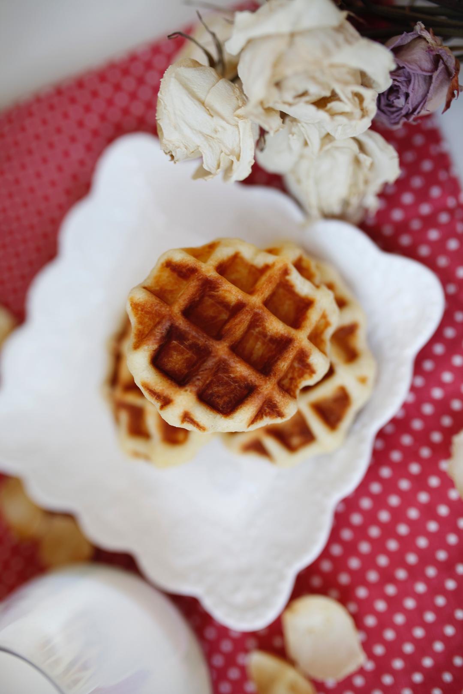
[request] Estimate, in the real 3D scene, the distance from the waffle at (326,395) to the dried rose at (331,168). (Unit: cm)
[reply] About 9.2 cm.
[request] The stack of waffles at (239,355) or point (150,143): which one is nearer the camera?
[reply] The stack of waffles at (239,355).
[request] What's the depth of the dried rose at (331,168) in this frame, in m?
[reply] About 0.302 m.
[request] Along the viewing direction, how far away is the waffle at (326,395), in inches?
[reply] About 12.5 in.
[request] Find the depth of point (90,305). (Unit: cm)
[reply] About 36.0 cm.
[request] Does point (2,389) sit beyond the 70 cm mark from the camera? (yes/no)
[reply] No.
